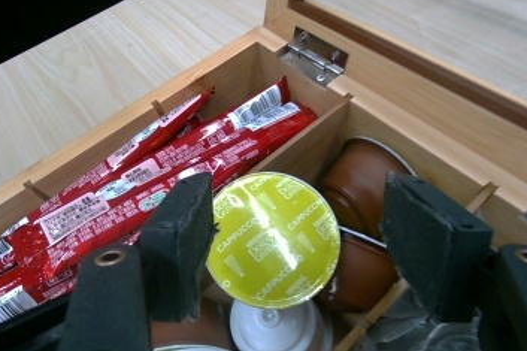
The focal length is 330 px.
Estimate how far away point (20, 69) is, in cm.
33.2
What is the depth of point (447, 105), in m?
0.132
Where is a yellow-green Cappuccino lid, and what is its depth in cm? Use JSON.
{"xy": [275, 247], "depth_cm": 12.0}
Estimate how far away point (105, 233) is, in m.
0.125
